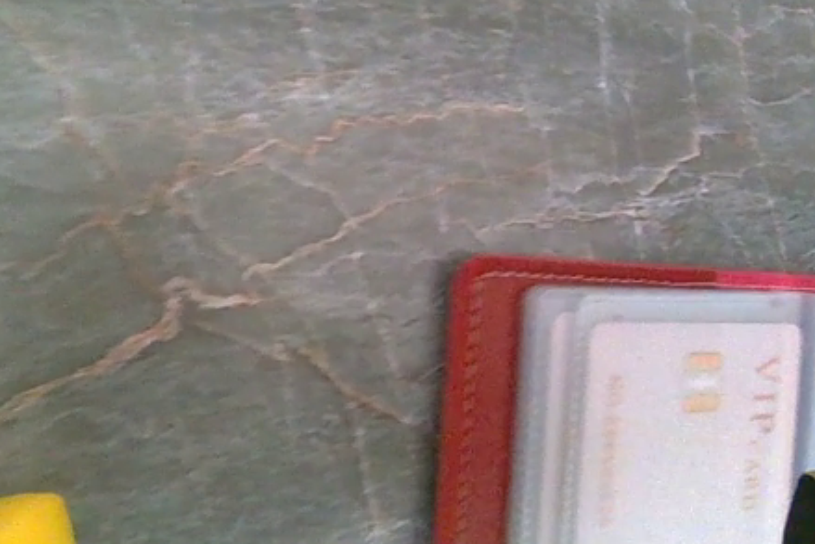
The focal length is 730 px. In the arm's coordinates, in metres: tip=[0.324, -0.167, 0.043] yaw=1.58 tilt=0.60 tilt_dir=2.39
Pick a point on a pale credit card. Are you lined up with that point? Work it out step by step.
Pale credit card: at (687, 489)
Spot straight below the gripper: (346, 441)
Error right in the picture ≈ 0.067 m
Error up in the picture ≈ -0.017 m
Picture right, in the arm's axes = (cos(yaw), sin(yaw)) = (cos(1.58), sin(1.58)) = (-0.009, 1.000)
Picture up, in the arm's axes = (-sin(yaw), cos(yaw)) = (-1.000, -0.009)
Move = error right × picture right + error up × picture up = 0.067 × (-0.009, 1.000) + (-0.017) × (-1.000, -0.009) = (0.016, 0.067) m
Goal = tip + move = (0.324, -0.167) + (0.016, 0.067) = (0.340, -0.100) m
Distance to move = √(0.016² + 0.067²) = 0.069 m
Lined up (within 0.02 m)? 0.069 ≥ 0.02, so no
